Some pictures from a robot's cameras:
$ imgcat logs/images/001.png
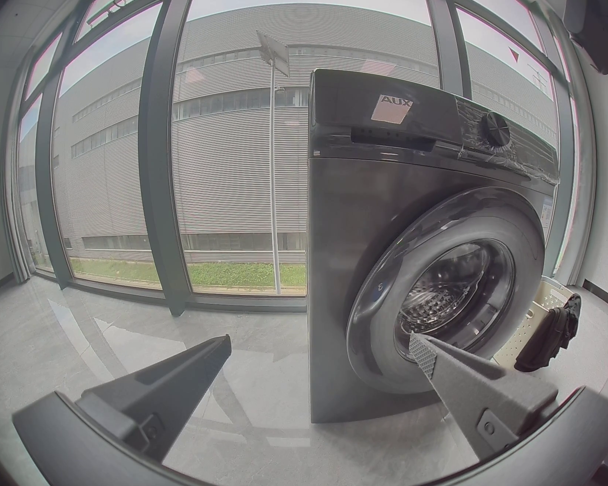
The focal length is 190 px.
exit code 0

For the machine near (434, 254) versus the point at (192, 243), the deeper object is the point at (192, 243).
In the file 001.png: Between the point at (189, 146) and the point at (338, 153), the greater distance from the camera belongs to the point at (189, 146).
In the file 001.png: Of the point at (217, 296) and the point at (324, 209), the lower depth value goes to the point at (324, 209).
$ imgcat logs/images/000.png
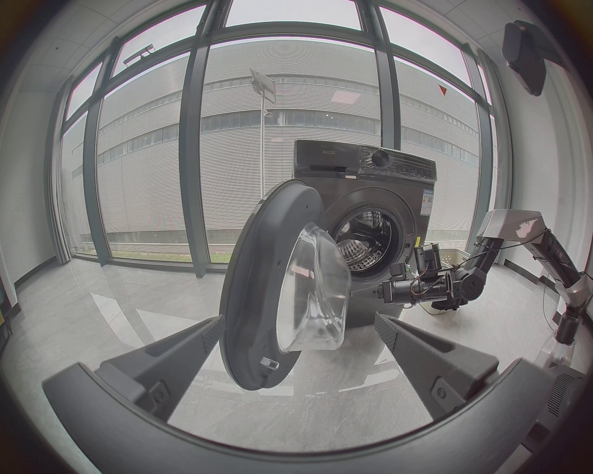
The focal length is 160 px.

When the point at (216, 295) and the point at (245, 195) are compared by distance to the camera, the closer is the point at (216, 295).
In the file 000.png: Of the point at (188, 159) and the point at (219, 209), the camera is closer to the point at (188, 159).
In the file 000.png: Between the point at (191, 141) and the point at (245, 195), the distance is 563 mm.
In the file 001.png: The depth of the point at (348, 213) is 243 mm.
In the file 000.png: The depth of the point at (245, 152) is 1030 mm.
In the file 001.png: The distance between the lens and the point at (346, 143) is 214 mm.
